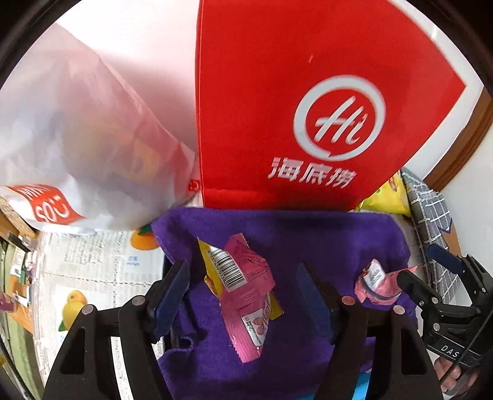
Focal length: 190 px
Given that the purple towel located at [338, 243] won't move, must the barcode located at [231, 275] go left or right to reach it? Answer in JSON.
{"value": "right"}
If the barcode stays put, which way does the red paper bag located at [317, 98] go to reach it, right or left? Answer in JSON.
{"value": "left"}
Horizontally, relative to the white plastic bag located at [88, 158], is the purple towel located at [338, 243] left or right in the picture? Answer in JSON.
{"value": "right"}
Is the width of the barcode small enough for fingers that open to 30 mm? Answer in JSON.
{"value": true}
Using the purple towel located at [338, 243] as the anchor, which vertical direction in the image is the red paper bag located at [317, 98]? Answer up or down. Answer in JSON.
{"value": "up"}
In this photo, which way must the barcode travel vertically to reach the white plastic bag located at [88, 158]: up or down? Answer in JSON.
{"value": "up"}
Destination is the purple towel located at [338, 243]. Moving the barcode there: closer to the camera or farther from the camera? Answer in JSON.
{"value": "farther"}
